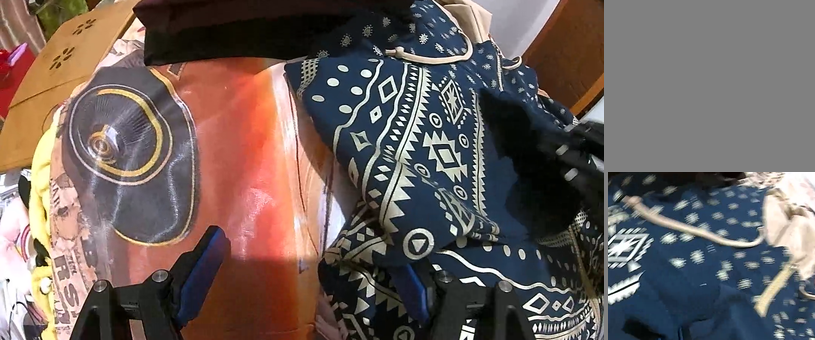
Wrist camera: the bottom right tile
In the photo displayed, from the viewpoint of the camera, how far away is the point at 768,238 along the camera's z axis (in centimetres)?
24.2

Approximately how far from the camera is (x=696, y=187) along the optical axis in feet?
0.690

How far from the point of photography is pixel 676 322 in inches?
4.68

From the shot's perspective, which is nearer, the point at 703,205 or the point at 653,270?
the point at 653,270

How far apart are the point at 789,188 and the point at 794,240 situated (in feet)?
1.101

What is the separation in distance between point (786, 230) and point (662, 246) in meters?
0.188

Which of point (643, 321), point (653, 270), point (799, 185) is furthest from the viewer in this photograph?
point (799, 185)

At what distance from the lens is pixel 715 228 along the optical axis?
0.197 metres

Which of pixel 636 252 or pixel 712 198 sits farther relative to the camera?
pixel 712 198

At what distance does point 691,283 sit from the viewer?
145mm

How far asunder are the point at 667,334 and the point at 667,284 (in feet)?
0.126

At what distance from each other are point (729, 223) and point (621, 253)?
5.00 inches

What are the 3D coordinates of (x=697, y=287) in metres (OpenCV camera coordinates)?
(-0.011, 0.025, 0.145)

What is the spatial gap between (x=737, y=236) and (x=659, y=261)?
102 mm

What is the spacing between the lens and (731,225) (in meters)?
0.214

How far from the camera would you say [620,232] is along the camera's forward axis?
0.456 feet

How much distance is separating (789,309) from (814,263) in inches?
5.54

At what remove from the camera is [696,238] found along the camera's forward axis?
0.582 feet

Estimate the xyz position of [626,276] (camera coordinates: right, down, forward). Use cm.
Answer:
(-6.0, 1.4, 12.3)

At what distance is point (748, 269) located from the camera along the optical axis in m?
0.193

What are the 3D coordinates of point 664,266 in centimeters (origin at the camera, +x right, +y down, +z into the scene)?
(-3.6, 0.8, 14.2)

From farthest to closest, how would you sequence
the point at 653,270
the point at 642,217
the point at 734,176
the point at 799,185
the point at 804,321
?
1. the point at 799,185
2. the point at 734,176
3. the point at 804,321
4. the point at 642,217
5. the point at 653,270
